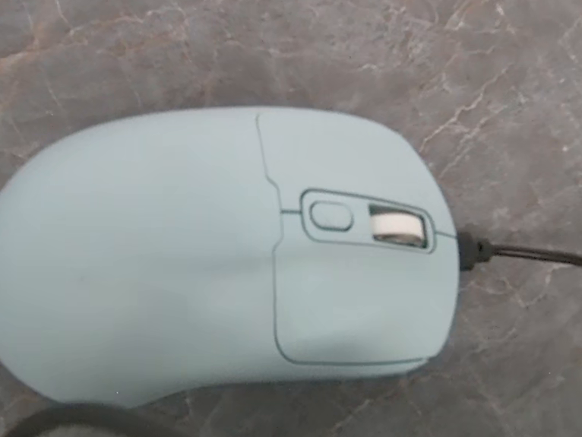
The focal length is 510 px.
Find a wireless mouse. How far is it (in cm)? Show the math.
Location: (210, 245)
Edge pixels: (195, 110), (228, 383)
Size in the image = √((228 - 195)² + (383 - 110)²) = 275 px
Real size ≈ 5.2 cm
Distance from the camera = focal length × real size / size in the image = 510 × 5.2 / 275 = 9.6 cm
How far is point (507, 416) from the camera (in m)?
0.14
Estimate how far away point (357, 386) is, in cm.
13.0
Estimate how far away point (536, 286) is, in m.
0.15
